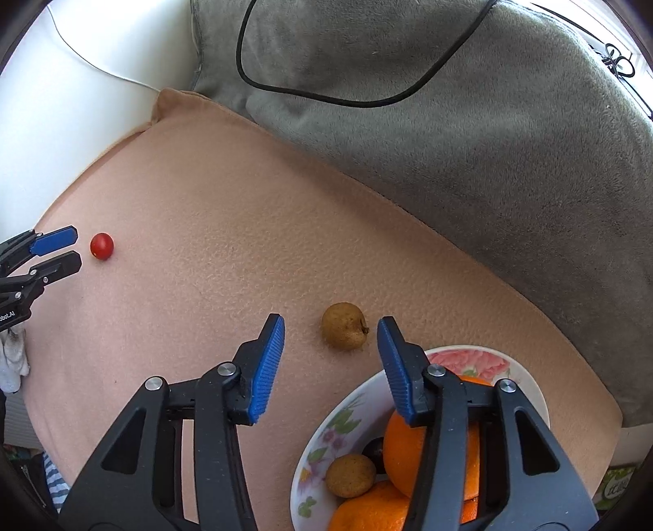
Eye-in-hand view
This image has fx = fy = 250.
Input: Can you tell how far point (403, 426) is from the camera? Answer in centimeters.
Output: The camera is 8.6 cm from point (403, 426).
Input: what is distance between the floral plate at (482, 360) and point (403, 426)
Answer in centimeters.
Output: My estimate is 7.4 cm.
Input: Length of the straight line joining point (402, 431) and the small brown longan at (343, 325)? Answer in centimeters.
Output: I'd say 6.8 cm.
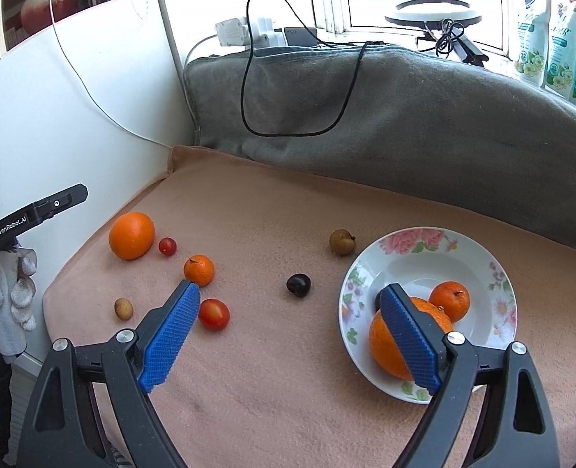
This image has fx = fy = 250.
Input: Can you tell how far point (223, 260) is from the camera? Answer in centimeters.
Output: The camera is 30.2 cm from point (223, 260).
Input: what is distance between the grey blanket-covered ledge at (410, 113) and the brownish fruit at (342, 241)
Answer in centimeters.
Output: My estimate is 15.7 cm.
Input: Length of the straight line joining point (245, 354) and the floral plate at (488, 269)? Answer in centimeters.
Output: I'd say 25.5 cm.
